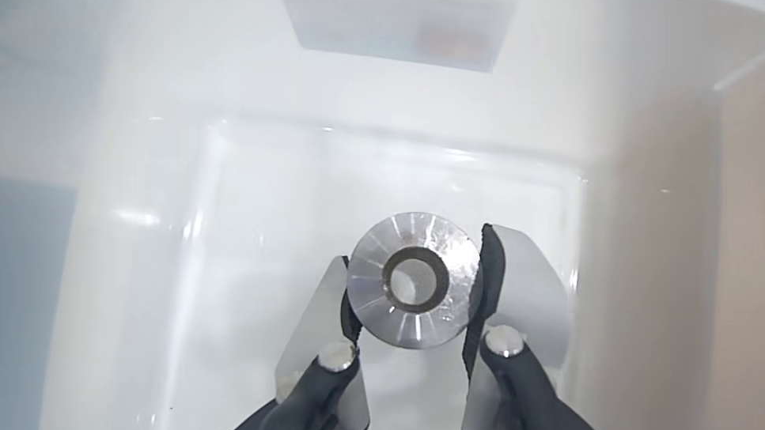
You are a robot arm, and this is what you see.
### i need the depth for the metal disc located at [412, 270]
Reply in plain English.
The metal disc located at [412, 270] is at a depth of 0.109 m.

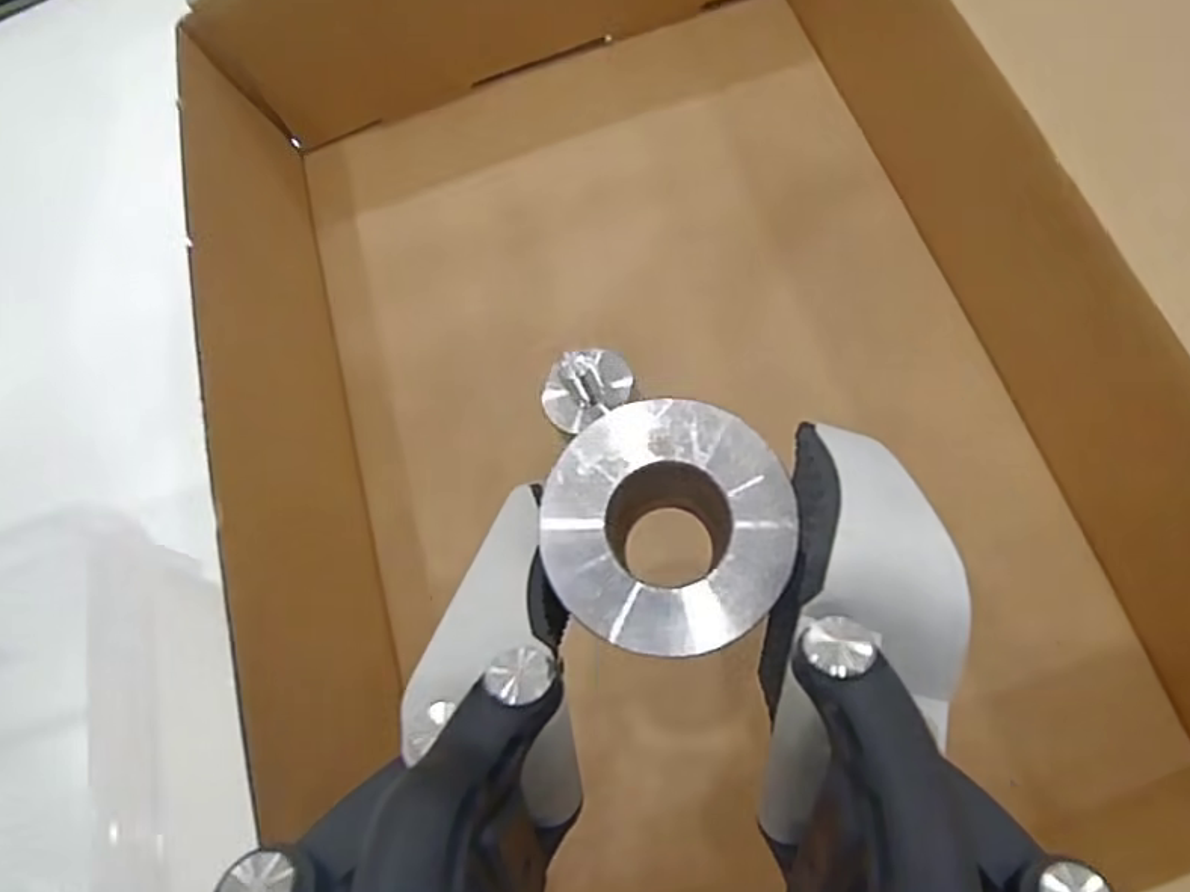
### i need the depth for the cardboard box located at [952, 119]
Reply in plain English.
The cardboard box located at [952, 119] is at a depth of 0.201 m.

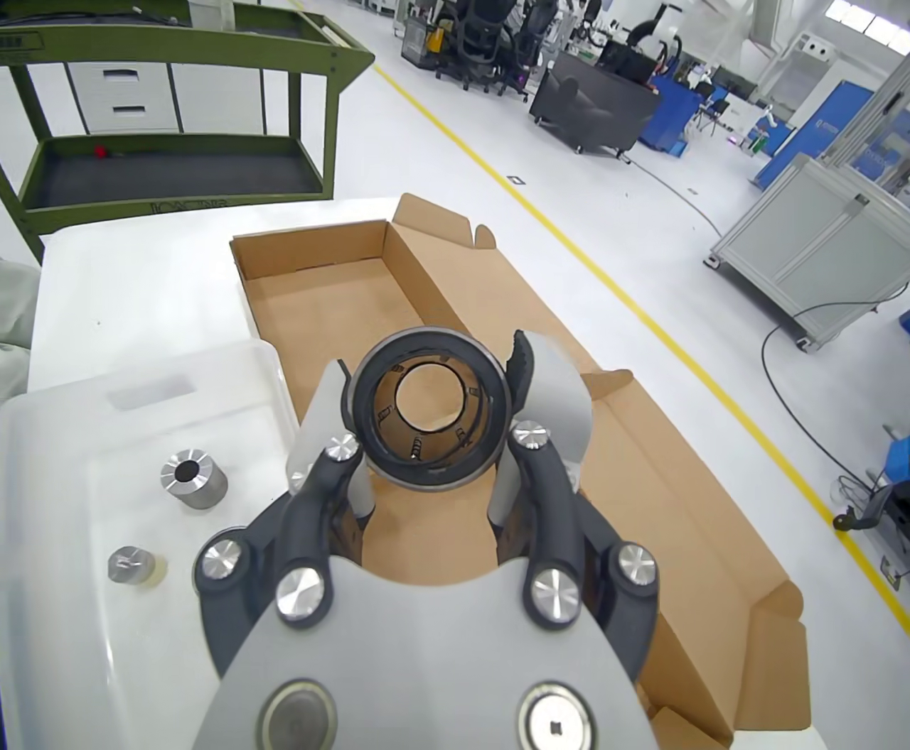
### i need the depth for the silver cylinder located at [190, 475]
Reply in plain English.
The silver cylinder located at [190, 475] is at a depth of 0.273 m.

